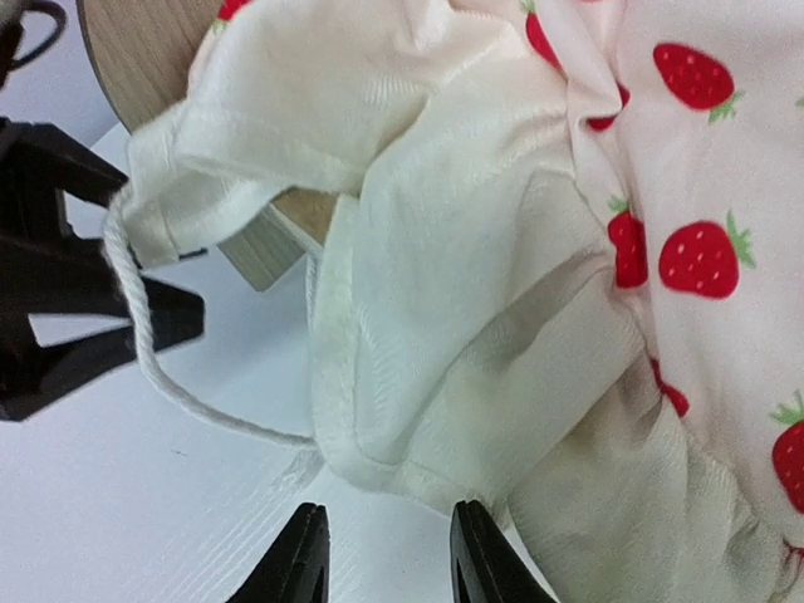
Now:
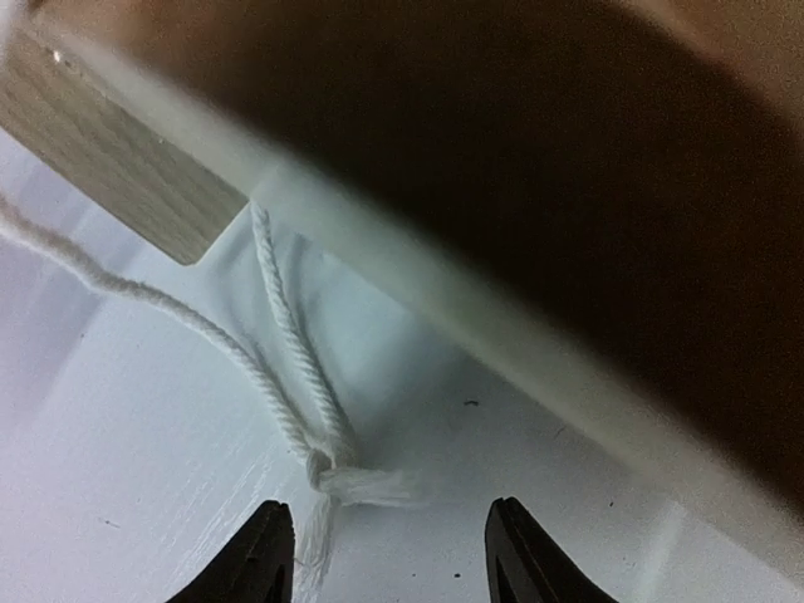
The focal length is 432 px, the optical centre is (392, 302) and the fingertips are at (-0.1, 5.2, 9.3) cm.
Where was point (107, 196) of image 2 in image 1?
[224, 244]
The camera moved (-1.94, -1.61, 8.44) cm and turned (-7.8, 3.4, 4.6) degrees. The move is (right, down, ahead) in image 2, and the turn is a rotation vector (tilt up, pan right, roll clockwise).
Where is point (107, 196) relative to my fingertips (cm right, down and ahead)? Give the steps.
In image 1: (224, 244)
Lens distortion: too large to triangulate
Depth by eye: about 9.7 cm
Right of the camera: about -7.7 cm
Down from the camera: about -2.8 cm
Offset = (right, down, depth) - fingertips = (-7.7, -2.8, 9.7) - (-0.1, 5.2, 9.3) = (-7.6, -8.0, 0.4) cm
Would the fingertips close on that exact spot? no
